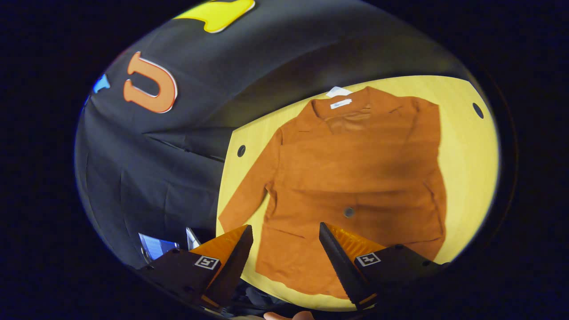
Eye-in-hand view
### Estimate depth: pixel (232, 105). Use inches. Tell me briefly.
Somewhere near 15.6 in.

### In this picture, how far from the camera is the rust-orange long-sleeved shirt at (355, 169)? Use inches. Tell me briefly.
That's 9.9 in.

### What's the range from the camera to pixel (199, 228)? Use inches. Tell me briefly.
Approximately 36.9 in.

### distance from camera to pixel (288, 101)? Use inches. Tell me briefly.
Its depth is about 16.8 in.

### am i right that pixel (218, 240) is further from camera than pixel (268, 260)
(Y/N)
N.

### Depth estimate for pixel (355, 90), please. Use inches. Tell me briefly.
Its depth is about 12.1 in.

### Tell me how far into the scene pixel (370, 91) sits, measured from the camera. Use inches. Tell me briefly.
Approximately 10.1 in.

